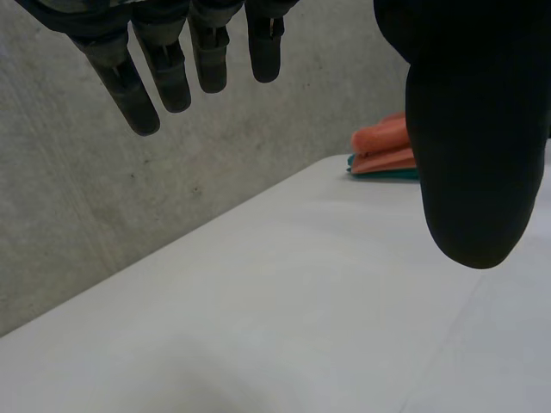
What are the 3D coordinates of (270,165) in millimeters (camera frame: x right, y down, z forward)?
(-14, -111, 860)

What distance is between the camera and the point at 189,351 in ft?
1.149

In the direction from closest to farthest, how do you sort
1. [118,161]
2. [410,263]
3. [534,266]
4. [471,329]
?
1. [471,329]
2. [534,266]
3. [410,263]
4. [118,161]

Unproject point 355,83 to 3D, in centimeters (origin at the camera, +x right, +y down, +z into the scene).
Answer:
(25.1, -40.4, 107.4)

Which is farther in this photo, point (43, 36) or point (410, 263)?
point (43, 36)

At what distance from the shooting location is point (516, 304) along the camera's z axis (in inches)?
11.34

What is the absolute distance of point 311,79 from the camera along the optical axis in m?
0.938

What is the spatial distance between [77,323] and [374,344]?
0.420 metres

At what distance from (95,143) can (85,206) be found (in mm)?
110

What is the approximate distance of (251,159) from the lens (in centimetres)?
81.8

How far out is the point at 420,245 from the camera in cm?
41.2

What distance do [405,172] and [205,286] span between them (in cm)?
41.7

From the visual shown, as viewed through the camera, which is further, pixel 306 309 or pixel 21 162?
pixel 21 162

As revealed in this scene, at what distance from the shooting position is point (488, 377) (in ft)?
0.774

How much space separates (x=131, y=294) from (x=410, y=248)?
16.05 inches

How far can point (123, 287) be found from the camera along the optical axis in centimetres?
54.8

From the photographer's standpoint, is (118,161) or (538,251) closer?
(538,251)

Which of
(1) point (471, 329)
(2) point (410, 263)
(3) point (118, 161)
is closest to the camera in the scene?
(1) point (471, 329)

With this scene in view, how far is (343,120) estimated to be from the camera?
3.434 ft

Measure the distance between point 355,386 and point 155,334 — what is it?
0.808 ft

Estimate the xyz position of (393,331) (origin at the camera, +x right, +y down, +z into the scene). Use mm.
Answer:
(104, 108, 297)

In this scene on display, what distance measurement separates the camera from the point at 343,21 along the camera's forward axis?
3.324 ft

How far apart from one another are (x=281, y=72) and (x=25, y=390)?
792 mm
